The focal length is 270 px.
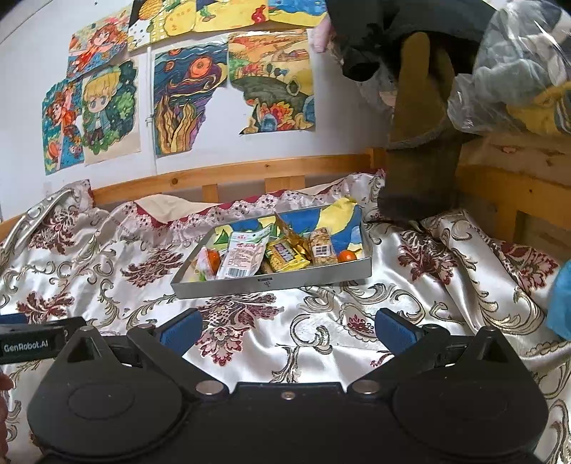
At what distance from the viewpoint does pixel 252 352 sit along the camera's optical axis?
292 mm

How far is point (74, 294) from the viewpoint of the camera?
373mm

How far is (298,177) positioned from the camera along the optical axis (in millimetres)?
760

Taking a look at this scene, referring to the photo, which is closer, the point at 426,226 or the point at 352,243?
the point at 426,226

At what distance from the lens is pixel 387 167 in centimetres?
41.3

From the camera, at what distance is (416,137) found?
360 mm

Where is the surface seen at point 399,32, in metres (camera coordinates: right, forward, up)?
(0.197, 0.328, 0.381)

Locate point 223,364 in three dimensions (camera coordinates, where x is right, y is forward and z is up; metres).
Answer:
(-0.076, 0.282, -0.137)

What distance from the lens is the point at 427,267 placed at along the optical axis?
359 millimetres

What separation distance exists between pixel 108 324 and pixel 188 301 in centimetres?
15.4

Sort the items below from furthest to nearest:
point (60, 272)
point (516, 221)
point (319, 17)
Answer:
point (319, 17) > point (60, 272) > point (516, 221)

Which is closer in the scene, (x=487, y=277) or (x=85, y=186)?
(x=487, y=277)

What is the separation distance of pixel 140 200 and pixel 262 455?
79.5 centimetres

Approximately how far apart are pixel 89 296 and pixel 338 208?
0.56 metres

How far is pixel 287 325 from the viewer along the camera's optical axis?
0.33 metres

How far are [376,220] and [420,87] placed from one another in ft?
0.88

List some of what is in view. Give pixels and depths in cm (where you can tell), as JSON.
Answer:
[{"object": "yellow wrapped bar", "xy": [286, 259], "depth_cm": 43.1}, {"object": "gold foil wrapper", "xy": [289, 232]}, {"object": "shallow grey tray", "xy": [271, 282], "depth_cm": 41.1}]

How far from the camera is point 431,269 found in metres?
0.34
